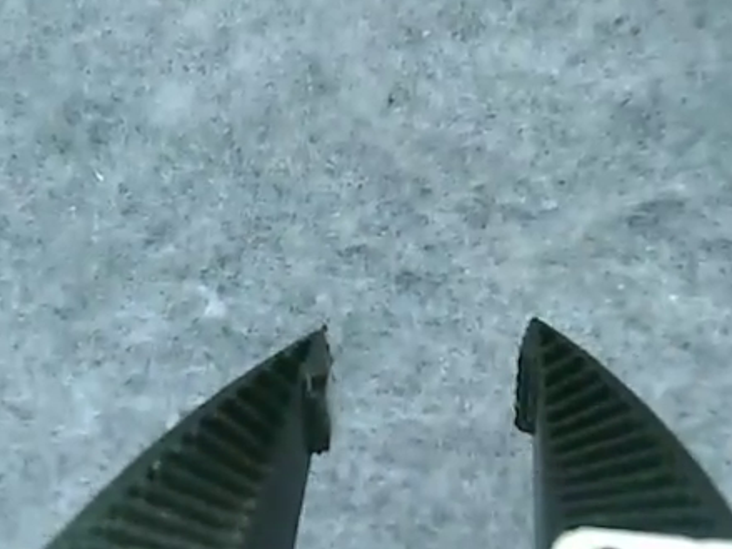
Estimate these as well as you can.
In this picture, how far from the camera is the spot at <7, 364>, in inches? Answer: 6in
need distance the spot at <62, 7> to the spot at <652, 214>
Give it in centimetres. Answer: 12cm
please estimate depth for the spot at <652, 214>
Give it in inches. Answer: 5in
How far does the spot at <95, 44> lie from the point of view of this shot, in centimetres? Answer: 15cm
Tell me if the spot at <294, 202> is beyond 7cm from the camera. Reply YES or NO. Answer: YES
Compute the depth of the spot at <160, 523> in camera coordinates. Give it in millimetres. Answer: 89mm
